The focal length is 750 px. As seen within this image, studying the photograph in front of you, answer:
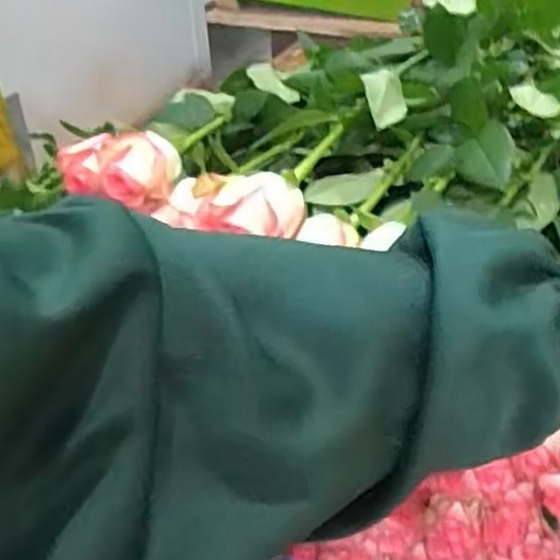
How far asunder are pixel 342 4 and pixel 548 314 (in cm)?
117.2

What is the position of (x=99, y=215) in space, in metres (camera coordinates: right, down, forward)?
(-0.065, -0.024, 0.285)

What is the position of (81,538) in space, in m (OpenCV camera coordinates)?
(-0.069, 0.091, 0.295)

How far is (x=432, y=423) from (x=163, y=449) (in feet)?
0.341

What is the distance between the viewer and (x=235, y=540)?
30.6cm

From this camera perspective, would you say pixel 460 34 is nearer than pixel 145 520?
No

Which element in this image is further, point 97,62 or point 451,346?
point 97,62

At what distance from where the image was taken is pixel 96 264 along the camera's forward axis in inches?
10.40

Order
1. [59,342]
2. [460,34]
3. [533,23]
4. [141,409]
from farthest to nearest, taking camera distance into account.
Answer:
[533,23] > [460,34] > [141,409] > [59,342]

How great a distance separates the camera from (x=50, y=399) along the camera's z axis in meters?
0.260

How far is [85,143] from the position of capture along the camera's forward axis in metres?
0.531

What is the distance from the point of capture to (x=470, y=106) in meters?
0.528

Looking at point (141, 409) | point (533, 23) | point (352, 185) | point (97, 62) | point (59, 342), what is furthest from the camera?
point (97, 62)

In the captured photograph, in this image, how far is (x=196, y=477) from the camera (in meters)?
0.295

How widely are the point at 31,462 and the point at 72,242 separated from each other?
0.241 ft

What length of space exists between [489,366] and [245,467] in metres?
0.101

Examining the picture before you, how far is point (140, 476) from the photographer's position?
0.960ft

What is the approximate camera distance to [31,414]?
260mm

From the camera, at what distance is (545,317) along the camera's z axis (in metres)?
0.303

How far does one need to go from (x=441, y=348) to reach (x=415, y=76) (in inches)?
13.53

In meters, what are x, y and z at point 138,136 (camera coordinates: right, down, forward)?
(-0.092, -0.095, 0.505)

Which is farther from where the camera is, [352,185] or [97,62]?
[97,62]

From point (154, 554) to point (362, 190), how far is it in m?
0.264
